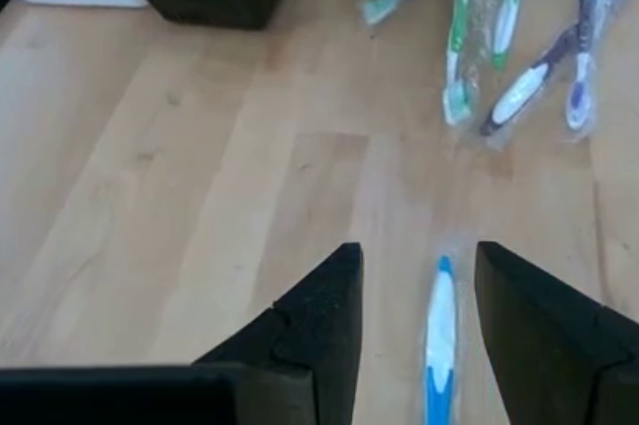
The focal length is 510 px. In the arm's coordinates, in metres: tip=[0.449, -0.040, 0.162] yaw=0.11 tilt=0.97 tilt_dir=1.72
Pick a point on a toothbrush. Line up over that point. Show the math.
Toothbrush: at (438, 368)
Where the gripper would land: (409, 408)
Gap right in the image: about 0.015 m
Gap up in the image: about 0.018 m
Image right, in the arm's axes = (cos(yaw), sin(yaw)) = (cos(0.11), sin(0.11)) = (0.994, 0.110)
Image up, in the arm's axes = (-sin(yaw), cos(yaw)) = (-0.110, 0.994)
Move = gap right * image right + gap up * image up = 0.015 * (0.994, 0.110) + 0.018 * (-0.110, 0.994) = (0.013, 0.020) m
Target = tip + move = (0.449, -0.040) + (0.013, 0.020) = (0.462, -0.020) m
Length of the move = sqrt(0.013^2 + 0.020^2) = 0.024 m
Lined up before moving (within 0.02 m)? 0.024 >= 0.02, so no
